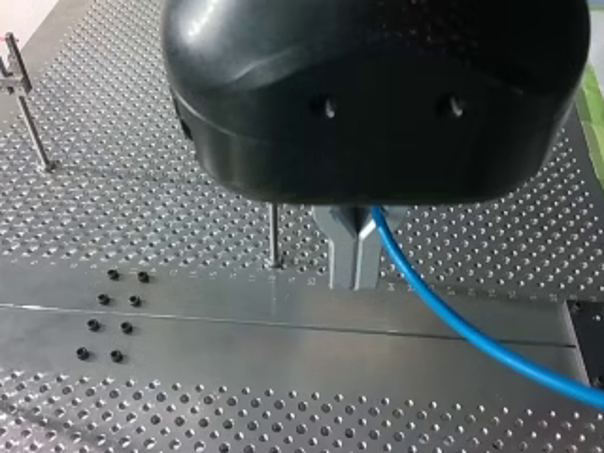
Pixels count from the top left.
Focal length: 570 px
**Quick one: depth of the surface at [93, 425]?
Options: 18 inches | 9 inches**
18 inches

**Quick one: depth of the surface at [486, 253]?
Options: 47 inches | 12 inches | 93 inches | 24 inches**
24 inches

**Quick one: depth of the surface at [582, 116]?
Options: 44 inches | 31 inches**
31 inches

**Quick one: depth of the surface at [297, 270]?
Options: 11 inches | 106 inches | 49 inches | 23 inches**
23 inches

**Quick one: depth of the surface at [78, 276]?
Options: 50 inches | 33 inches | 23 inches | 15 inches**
23 inches

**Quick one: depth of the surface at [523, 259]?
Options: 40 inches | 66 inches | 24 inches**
24 inches

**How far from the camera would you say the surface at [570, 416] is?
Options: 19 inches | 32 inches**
19 inches

